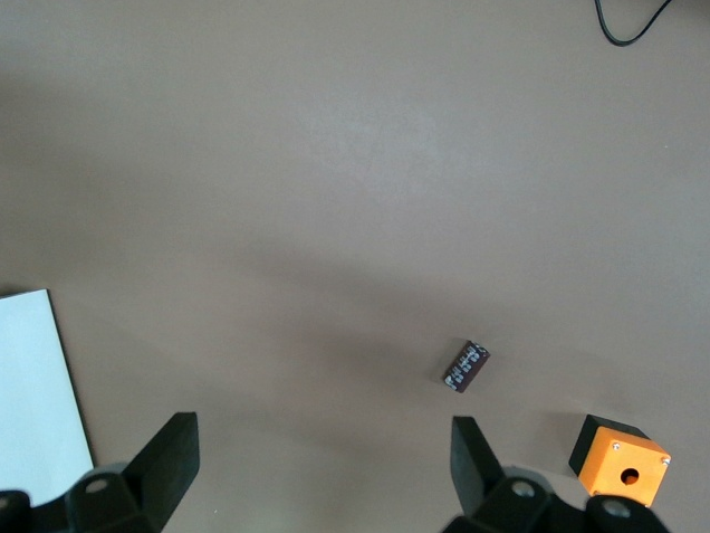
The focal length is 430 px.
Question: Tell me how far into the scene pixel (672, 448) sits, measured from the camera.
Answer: 22.0 in

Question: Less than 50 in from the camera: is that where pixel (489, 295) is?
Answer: yes

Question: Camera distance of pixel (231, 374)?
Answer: 23.1 in

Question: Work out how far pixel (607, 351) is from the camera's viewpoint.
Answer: 21.5 in

